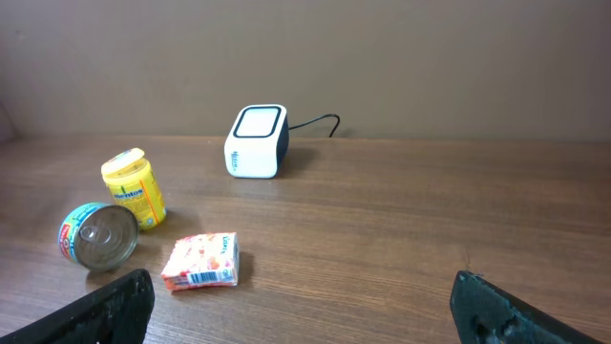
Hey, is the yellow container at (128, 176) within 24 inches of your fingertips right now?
yes
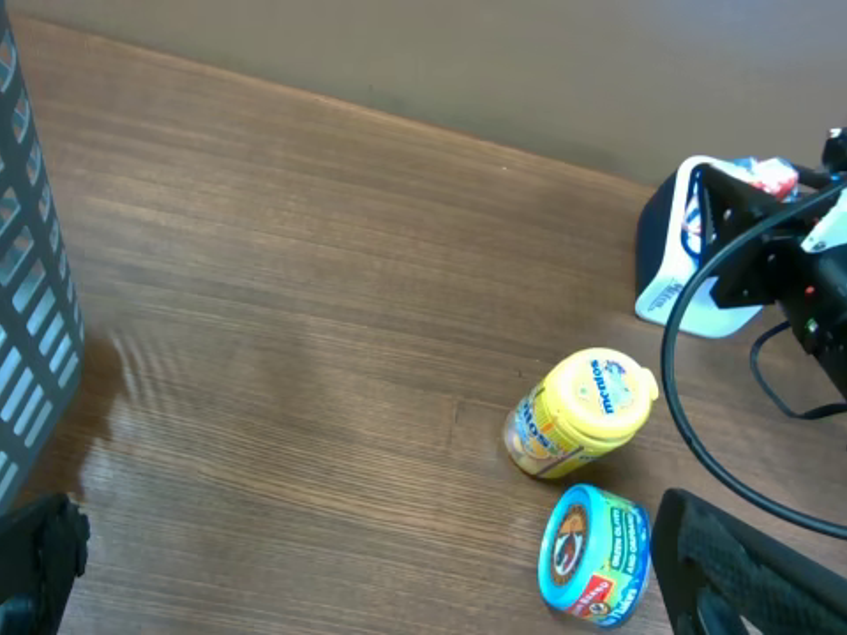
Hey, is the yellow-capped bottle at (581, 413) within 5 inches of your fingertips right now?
no
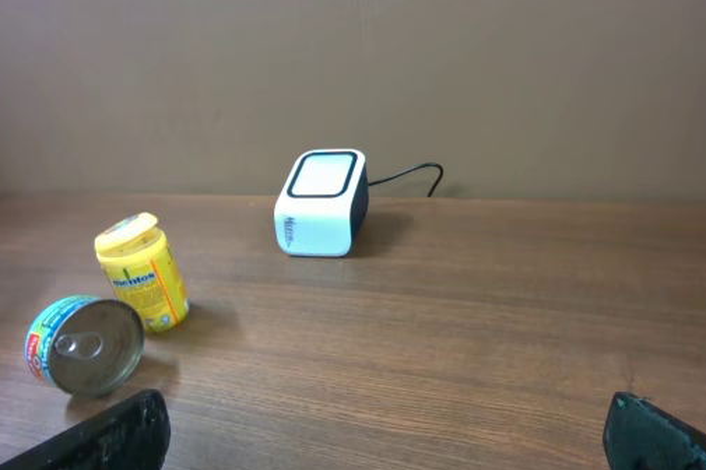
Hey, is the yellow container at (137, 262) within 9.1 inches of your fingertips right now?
no
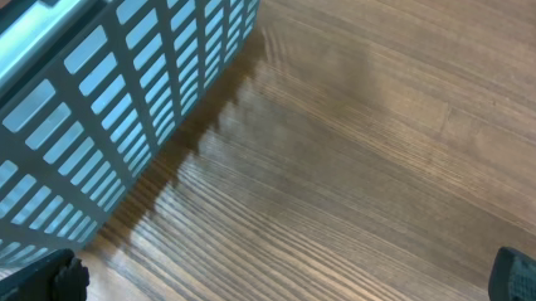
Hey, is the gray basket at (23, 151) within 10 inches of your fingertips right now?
yes
